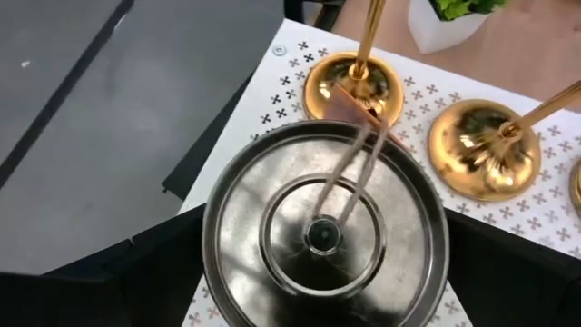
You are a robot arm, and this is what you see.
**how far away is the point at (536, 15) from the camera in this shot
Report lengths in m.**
Roughly 0.404 m.

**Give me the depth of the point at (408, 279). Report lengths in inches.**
Roughly 3.2 in from the viewpoint.

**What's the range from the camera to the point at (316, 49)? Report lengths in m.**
It's roughly 0.216 m from the lens.

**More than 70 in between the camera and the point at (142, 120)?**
no

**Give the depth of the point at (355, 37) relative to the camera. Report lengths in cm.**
It's about 40.6 cm away.

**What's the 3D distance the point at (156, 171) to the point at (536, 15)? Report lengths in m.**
1.288 m or so.

